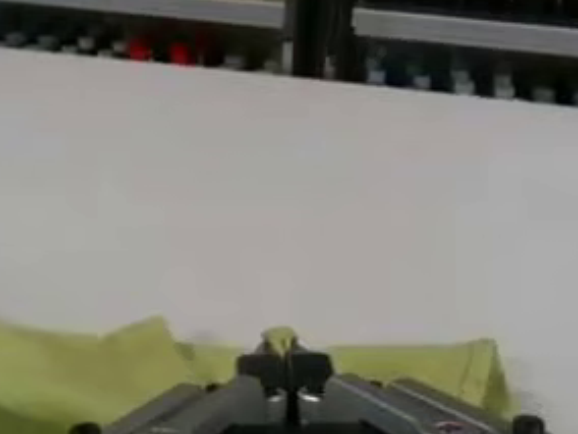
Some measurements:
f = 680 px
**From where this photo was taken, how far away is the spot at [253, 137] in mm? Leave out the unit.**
487

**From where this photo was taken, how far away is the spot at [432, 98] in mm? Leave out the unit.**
566

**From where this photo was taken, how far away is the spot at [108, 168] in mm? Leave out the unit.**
440

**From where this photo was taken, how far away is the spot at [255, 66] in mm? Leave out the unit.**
1261

